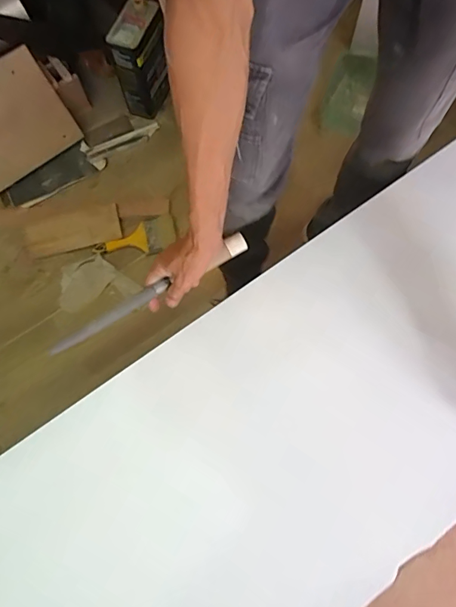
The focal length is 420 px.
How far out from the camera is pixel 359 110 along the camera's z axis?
1.315 m

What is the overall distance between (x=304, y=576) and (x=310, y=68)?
614 millimetres

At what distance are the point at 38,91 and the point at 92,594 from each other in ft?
3.983

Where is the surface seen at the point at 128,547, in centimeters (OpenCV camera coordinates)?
(-12.7, 31.1, 53.6)

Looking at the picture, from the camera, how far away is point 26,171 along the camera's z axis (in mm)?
1239

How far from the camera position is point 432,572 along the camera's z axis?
0.521 meters

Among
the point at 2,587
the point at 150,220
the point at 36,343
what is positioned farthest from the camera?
the point at 150,220

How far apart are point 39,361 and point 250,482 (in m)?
0.715

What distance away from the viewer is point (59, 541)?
1.739 feet

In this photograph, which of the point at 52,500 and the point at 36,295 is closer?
the point at 52,500

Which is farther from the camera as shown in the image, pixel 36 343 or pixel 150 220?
pixel 150 220

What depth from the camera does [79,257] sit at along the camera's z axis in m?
1.145

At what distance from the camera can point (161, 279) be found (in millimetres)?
612

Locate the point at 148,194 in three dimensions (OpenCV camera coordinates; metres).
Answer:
(-0.225, -0.309, 1.189)

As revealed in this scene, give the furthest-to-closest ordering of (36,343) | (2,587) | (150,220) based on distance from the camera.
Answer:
(150,220), (36,343), (2,587)

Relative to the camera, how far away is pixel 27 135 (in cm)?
120.6

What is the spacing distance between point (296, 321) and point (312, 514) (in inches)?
9.79

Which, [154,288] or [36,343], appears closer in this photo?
[154,288]

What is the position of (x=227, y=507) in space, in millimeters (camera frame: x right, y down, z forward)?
(-1, 262, 540)

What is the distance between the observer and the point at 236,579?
1.655ft

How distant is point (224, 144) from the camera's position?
47.1 cm

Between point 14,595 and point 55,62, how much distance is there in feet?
4.117

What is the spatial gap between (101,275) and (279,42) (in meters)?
0.792
